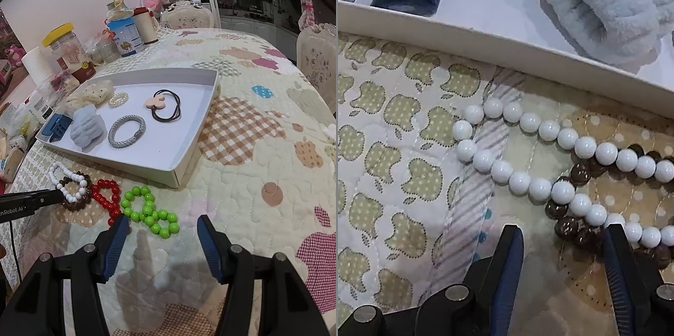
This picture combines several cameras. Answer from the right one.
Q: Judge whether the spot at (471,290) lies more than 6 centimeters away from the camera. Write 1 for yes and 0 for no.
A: 1
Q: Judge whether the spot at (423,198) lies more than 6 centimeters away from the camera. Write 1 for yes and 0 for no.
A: 1
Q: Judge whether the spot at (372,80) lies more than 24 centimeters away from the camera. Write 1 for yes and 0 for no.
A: 0
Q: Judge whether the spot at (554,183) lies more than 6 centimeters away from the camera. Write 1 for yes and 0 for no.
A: 1
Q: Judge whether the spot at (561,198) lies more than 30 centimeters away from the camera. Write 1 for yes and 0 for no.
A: 0
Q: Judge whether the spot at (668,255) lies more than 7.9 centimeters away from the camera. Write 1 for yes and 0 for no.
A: 1
